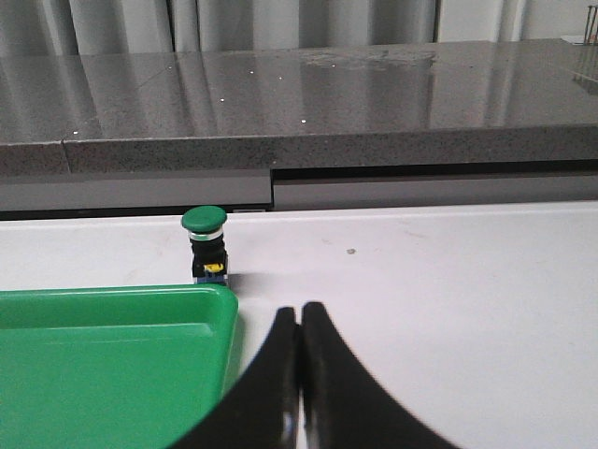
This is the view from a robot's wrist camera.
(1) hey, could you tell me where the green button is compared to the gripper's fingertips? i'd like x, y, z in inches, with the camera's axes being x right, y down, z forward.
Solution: [-3.2, -1.1, 10.7]
